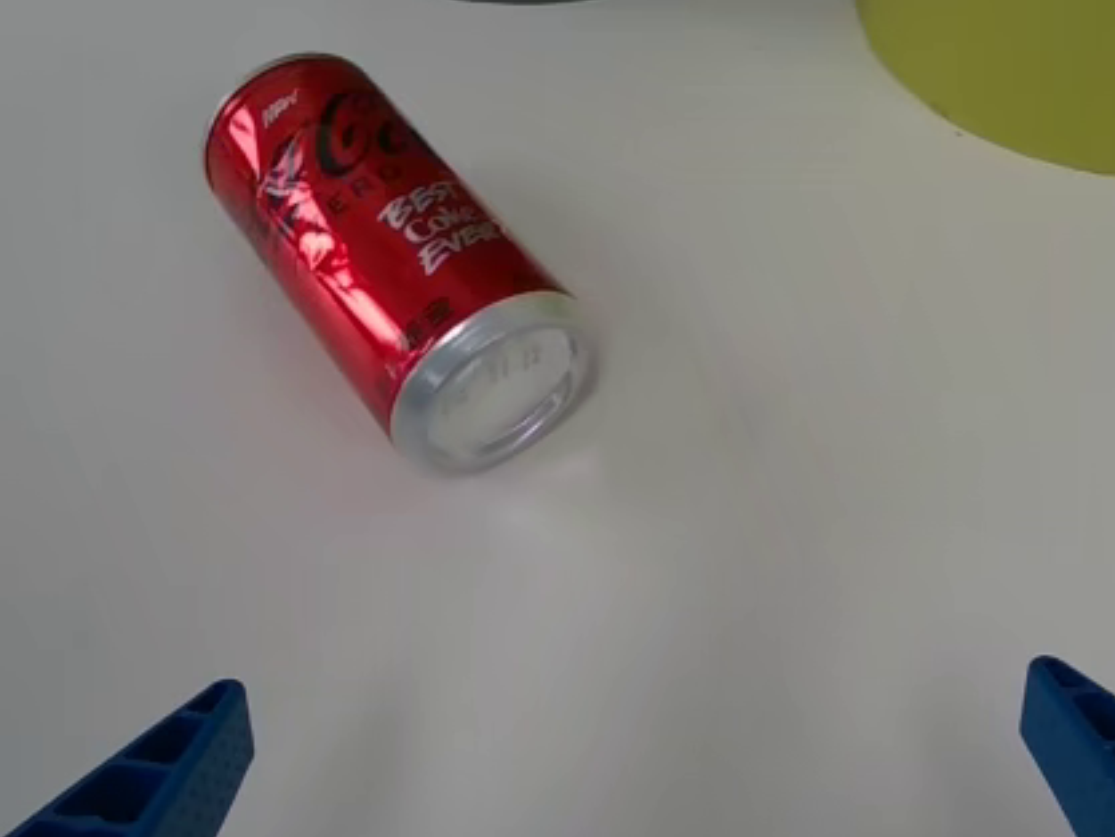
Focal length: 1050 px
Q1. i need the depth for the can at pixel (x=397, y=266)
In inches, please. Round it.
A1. around 9 inches

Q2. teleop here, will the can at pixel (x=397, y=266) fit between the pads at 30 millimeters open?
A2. no

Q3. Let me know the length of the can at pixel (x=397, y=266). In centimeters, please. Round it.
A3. around 11 centimeters

